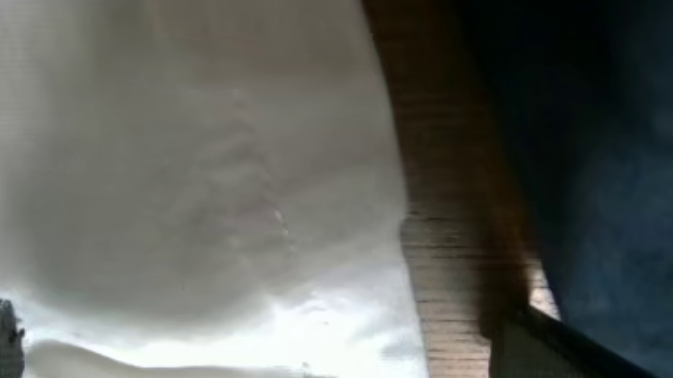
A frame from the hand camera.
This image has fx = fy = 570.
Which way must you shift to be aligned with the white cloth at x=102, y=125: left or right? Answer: Left.
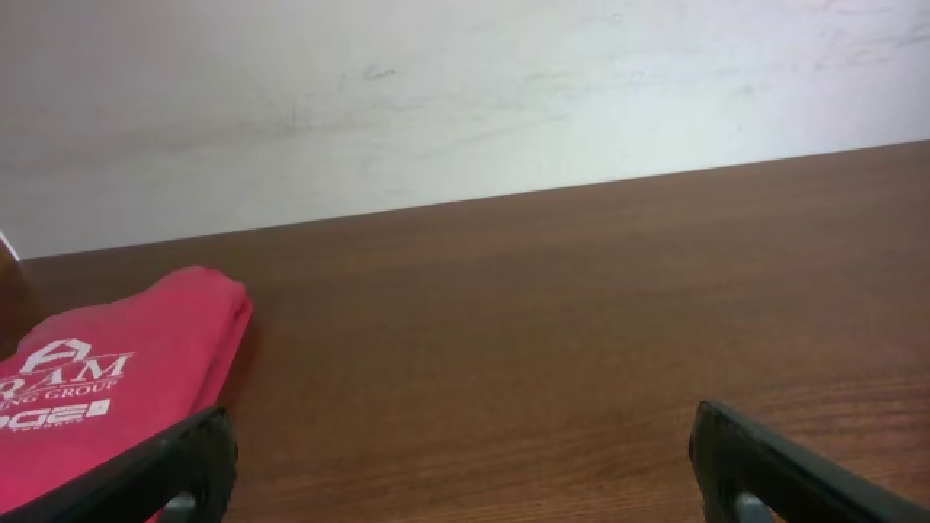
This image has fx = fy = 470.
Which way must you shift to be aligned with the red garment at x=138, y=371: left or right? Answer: Left.
